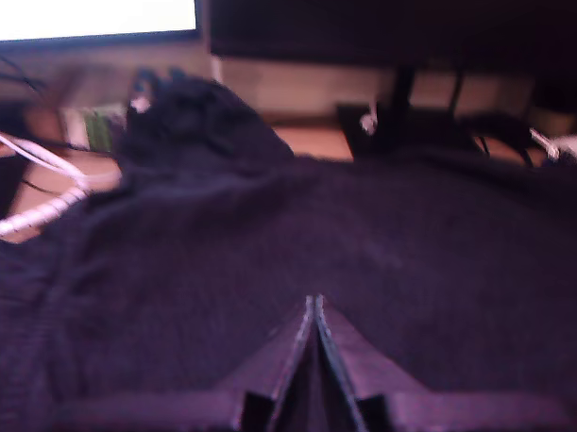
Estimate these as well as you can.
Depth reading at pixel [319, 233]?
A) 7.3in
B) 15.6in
B

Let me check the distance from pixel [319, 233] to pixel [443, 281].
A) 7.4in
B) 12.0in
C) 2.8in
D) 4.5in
D

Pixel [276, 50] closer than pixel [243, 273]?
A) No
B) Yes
A

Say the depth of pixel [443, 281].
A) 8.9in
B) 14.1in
B

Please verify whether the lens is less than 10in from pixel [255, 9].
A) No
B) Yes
A

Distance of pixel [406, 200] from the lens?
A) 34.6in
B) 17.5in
B

